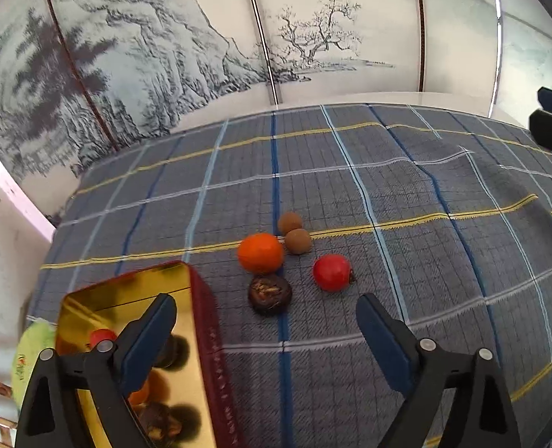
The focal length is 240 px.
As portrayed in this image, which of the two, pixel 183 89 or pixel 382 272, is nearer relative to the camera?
pixel 382 272

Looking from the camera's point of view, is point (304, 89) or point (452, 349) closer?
point (452, 349)

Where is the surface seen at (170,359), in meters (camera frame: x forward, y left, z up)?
(0.159, 0.087, -0.113)

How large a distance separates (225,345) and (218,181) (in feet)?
0.750

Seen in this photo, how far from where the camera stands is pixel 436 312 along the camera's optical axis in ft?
0.536

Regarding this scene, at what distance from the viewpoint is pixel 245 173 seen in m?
0.332

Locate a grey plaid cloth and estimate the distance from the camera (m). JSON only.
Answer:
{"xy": [420, 238], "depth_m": 0.215}

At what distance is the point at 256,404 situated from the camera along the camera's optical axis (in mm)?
143

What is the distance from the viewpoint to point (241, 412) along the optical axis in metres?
0.138

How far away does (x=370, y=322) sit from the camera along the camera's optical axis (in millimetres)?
88

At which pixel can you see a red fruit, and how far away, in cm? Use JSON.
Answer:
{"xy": [331, 272], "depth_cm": 18.5}

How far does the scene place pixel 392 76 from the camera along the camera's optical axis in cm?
56.1

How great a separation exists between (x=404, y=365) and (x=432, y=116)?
1.736 feet

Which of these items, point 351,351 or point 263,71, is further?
point 263,71

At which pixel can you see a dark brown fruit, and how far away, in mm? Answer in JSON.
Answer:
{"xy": [269, 294], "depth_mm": 184}

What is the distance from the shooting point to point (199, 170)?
1.188ft

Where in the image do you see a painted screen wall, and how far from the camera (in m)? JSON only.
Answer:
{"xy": [190, 65], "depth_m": 0.478}

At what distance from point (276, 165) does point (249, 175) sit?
0.042 meters

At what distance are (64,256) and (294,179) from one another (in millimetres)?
412

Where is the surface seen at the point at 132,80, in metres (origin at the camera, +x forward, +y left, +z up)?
(0.448, 0.369, 0.379)

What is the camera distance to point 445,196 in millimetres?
245
